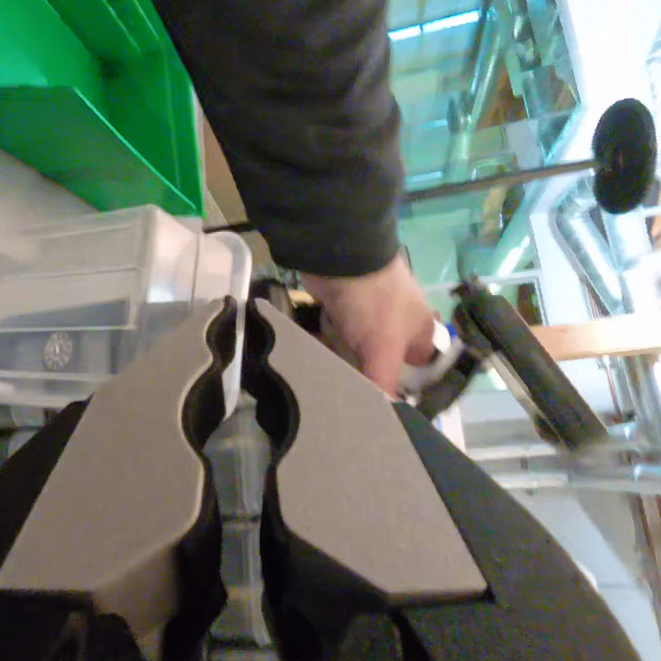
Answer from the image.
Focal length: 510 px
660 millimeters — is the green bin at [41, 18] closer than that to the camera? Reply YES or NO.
YES.
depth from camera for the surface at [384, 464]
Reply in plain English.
The surface at [384, 464] has a depth from the camera of 84 millimeters.
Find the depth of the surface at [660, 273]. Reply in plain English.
The camera depth at the surface at [660, 273] is 3315 millimeters.
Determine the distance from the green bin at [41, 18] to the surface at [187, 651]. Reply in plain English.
Measured in 3D, the distance from the green bin at [41, 18] to the surface at [187, 651] is 533 millimeters.
